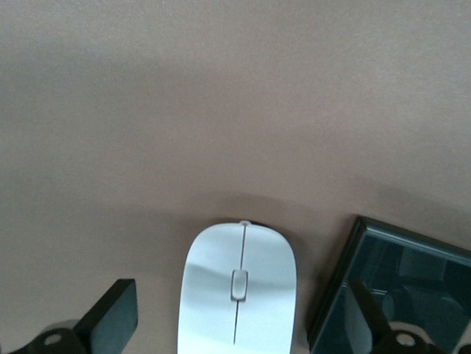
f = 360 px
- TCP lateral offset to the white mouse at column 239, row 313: 0.1 centimetres to the left
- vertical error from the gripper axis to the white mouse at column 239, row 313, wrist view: 0.5 centimetres down
